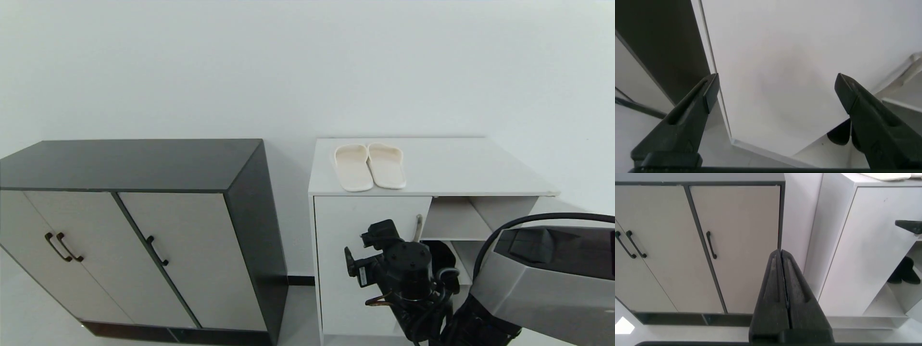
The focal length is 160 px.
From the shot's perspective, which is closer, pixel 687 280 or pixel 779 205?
pixel 779 205

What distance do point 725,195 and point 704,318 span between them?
51.3 cm

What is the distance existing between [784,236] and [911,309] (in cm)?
56.2

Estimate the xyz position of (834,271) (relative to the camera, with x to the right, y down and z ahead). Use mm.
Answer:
(204, 28, 476)

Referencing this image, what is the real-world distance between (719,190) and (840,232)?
30.2 cm

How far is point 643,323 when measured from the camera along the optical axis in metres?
0.687

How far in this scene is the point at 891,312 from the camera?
634 mm

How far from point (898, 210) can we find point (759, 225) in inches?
12.56

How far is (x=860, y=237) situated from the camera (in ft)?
1.311

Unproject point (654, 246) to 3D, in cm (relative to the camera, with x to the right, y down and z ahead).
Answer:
(-30.8, -4.3, 42.4)

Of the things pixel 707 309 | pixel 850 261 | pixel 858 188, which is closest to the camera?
pixel 858 188

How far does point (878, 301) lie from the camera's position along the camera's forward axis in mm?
668

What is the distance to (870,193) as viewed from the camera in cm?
32.9

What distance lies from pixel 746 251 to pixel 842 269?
0.290 meters

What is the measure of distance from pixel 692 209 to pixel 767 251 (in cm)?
20.5

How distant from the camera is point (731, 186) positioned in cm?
32.9

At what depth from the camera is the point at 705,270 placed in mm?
476

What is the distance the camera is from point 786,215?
1.958ft

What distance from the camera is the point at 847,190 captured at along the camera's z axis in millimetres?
353

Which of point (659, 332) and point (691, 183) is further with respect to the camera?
point (659, 332)

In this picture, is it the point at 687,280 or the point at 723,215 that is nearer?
the point at 723,215

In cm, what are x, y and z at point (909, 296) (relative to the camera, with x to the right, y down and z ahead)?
(55.6, 13.3, 60.9)

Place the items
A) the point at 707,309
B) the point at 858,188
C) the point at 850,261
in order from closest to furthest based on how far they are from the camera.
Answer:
the point at 858,188, the point at 850,261, the point at 707,309
